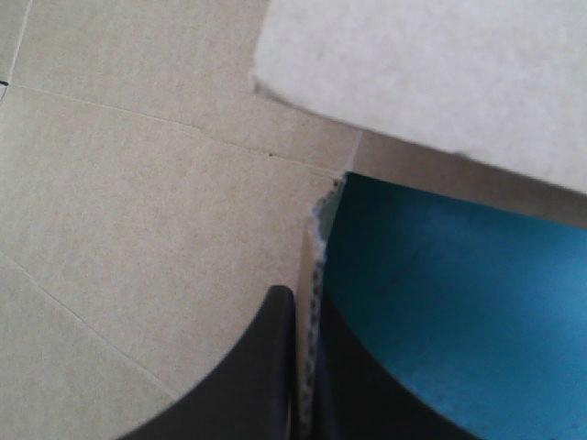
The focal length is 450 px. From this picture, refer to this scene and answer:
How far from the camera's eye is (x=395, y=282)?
0.19 metres

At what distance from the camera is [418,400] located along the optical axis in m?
0.07

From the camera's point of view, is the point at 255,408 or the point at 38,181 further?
the point at 38,181

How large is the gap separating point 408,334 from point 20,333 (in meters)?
0.24

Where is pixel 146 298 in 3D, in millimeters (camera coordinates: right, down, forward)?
(-79, 54, 246)

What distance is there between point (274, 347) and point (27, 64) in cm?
31.1

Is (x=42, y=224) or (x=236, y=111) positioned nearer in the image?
(x=236, y=111)

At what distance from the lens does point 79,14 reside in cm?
29.4

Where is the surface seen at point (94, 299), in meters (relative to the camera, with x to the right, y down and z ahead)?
(-0.113, 0.058, 0.262)

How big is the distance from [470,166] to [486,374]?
0.08m

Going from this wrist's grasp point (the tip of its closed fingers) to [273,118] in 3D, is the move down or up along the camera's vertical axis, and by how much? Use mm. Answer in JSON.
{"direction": "up", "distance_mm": 72}

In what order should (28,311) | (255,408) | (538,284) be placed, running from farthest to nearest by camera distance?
(28,311) > (538,284) > (255,408)

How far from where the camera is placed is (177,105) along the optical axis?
0.829 feet

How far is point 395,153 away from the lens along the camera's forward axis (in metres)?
0.20

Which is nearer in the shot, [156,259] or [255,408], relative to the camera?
[255,408]

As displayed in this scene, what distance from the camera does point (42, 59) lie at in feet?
1.00

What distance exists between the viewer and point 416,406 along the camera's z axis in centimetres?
6.9

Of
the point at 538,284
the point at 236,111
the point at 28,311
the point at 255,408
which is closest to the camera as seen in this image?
the point at 255,408

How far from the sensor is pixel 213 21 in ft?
0.81

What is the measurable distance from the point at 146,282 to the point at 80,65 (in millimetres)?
148

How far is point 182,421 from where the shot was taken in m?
0.06

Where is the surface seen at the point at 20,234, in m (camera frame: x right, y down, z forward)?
(-0.176, 0.023, 0.296)

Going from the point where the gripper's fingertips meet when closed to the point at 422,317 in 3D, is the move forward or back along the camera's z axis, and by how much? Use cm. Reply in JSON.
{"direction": "forward", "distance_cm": 6.4}

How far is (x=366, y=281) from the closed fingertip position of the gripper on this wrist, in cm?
8.0

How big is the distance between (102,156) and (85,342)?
108 mm

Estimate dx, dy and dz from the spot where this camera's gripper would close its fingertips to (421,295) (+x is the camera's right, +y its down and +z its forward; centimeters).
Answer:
(5.2, 0.8, 6.5)
